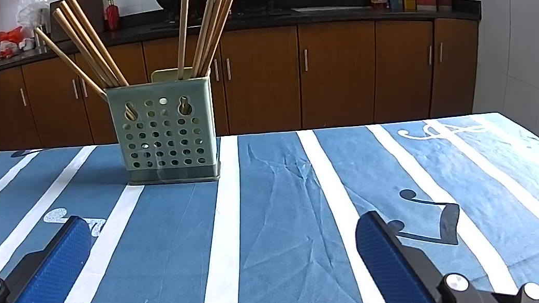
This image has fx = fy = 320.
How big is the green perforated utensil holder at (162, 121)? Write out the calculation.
Physical size ≈ 15.2 cm
Edges: (156, 71), (168, 182)
Size in pixels = sqrt((168 - 156)^2 + (182 - 71)^2) = 112 px
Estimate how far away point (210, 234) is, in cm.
32.2
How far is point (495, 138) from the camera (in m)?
0.419
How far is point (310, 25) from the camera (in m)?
1.435
